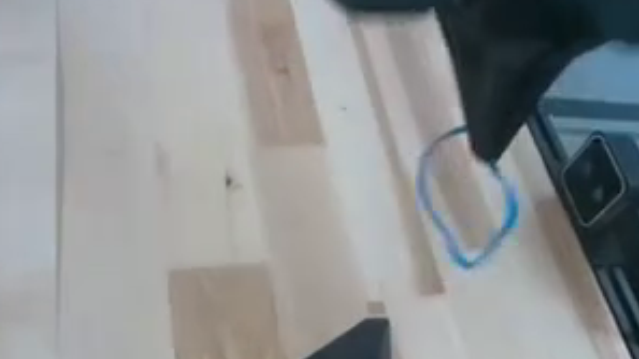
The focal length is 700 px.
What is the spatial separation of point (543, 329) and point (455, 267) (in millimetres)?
58

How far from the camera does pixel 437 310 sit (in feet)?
1.146

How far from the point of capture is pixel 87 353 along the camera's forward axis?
30.5cm

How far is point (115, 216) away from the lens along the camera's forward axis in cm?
34.9

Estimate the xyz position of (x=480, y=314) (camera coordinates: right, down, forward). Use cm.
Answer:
(8.4, 7.1, 35.2)

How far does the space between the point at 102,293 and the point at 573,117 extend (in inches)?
68.53

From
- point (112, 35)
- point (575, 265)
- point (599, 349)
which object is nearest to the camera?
point (599, 349)

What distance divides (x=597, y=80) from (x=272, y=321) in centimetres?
191.2

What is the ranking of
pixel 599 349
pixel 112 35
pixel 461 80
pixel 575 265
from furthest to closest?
pixel 112 35
pixel 575 265
pixel 599 349
pixel 461 80

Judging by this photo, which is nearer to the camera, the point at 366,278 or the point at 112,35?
the point at 366,278

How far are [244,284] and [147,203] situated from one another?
62mm

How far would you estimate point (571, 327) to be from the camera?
0.358 m

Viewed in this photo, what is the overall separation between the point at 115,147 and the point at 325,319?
0.447 feet

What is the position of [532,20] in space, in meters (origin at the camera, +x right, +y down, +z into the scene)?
(0.079, -0.059, 0.253)

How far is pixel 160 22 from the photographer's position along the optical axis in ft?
1.439

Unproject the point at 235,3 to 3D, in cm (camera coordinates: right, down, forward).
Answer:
(-4.9, -11.0, 46.6)

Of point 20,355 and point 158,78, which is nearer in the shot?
point 20,355

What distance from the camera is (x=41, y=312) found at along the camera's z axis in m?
0.312

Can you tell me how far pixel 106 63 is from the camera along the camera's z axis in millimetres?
410

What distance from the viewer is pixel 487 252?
38.0 cm

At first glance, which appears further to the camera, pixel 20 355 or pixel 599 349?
pixel 599 349

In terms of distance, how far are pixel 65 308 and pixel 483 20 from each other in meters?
0.208

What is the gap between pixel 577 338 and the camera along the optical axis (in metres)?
0.354
